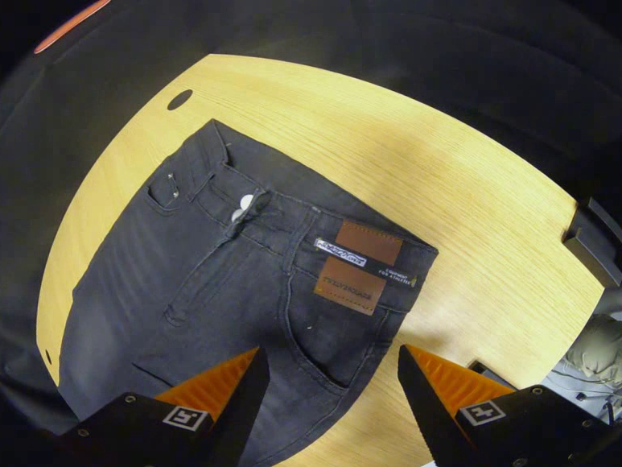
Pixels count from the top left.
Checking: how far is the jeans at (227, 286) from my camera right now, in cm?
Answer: Estimated at 20.3 cm.
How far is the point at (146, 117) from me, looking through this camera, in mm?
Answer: Looks like 392 mm.
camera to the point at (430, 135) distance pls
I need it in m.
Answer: 0.210 m, roughly.
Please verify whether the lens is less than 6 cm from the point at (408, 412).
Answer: Nope.
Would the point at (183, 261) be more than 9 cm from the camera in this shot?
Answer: Yep.
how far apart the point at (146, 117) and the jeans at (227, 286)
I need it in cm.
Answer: About 45.1 cm, straight-line.
